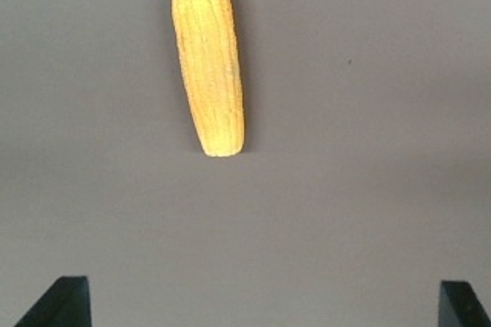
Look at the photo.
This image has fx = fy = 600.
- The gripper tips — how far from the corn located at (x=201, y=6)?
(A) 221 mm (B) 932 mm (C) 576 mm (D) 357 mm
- D
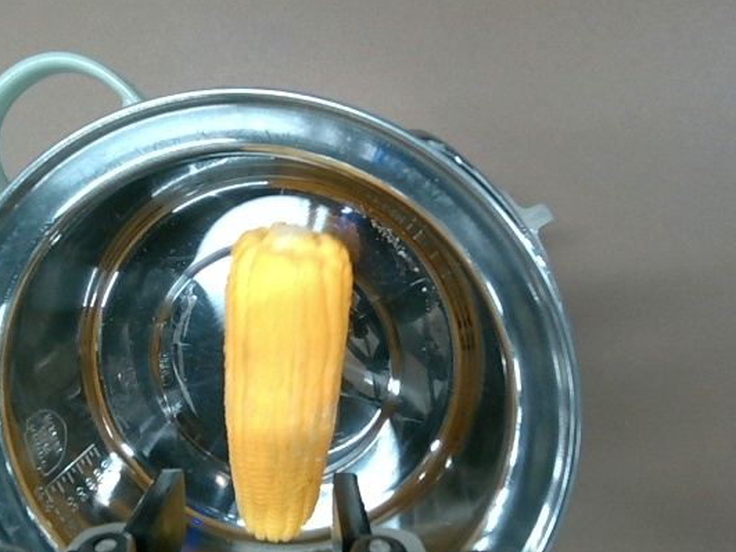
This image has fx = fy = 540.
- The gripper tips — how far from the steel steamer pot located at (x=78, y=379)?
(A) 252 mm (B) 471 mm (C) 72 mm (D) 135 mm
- D
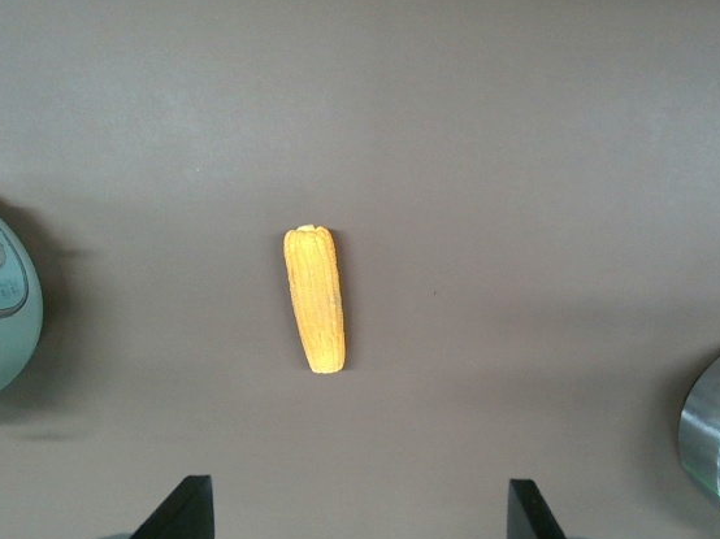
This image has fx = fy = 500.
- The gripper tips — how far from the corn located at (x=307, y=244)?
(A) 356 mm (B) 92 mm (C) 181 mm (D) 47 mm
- A
